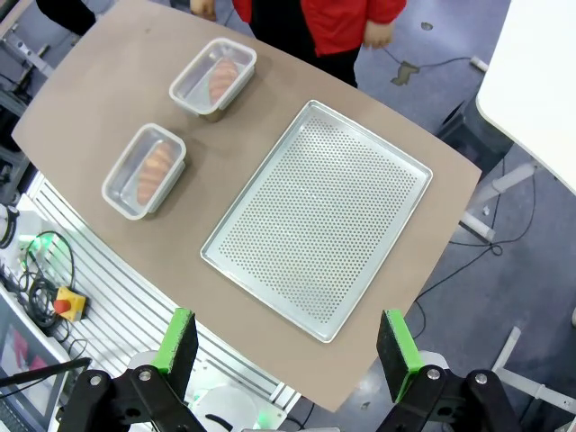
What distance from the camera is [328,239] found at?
24.56 inches

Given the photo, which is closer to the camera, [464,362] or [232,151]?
[232,151]

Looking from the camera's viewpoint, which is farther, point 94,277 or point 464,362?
point 464,362

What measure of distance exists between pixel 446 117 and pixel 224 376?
5.452ft

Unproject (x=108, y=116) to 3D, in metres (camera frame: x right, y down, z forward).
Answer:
(-0.461, -0.269, 0.712)

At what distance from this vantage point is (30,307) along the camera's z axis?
0.740 meters

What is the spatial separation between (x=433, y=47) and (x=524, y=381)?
75.51 inches

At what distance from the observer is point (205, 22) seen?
29.26 inches

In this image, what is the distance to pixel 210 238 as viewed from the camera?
2.054 ft

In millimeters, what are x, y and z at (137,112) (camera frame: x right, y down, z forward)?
(-371, -267, 706)

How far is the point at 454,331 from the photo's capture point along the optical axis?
1.383 meters

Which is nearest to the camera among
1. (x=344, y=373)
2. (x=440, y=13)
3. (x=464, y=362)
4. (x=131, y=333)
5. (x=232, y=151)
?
(x=344, y=373)

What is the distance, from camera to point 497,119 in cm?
64.9

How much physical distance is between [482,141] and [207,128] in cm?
106.2

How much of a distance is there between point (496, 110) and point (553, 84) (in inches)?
11.42

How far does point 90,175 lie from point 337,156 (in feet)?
1.916

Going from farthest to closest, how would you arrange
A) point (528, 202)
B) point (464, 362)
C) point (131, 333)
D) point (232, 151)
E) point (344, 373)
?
point (528, 202), point (464, 362), point (131, 333), point (232, 151), point (344, 373)

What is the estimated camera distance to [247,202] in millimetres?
646

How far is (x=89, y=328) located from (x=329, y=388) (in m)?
0.670

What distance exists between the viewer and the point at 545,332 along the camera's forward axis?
133.6 centimetres

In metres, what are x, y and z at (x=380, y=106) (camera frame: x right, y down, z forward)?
(0.202, -0.255, 0.669)

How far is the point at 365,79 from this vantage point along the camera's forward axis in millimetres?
1670
